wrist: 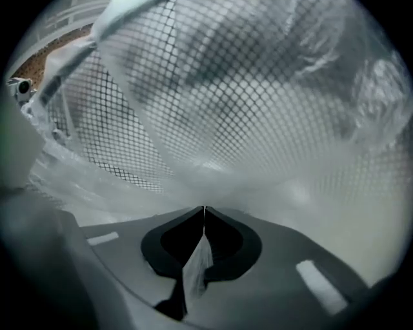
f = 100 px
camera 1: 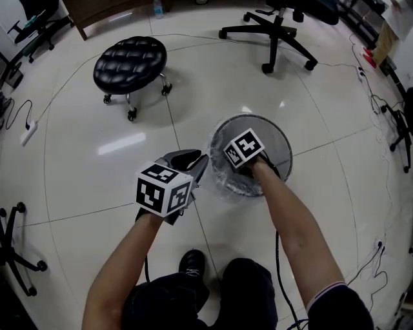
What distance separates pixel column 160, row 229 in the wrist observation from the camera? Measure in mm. 58
